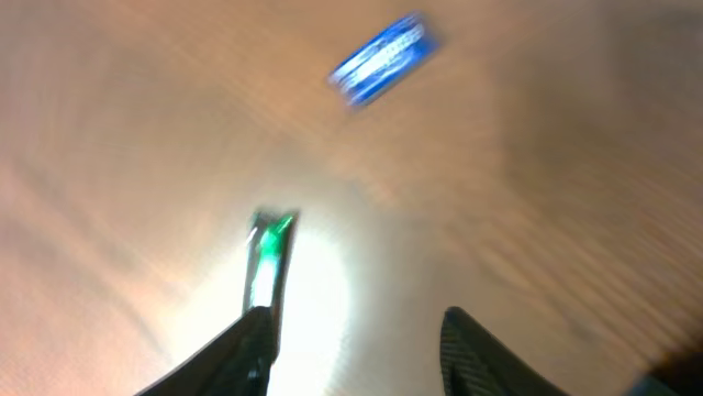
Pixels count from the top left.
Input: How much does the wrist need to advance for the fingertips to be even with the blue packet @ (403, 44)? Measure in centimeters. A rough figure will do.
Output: Approximately 27 cm.
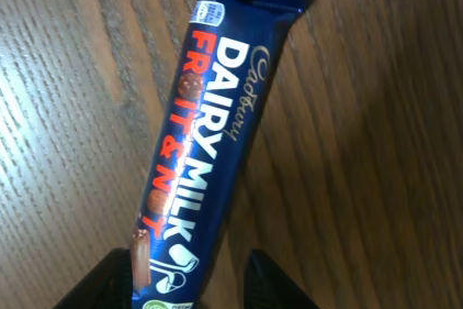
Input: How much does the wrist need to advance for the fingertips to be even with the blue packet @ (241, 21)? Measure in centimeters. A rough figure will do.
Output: Approximately 6 cm.
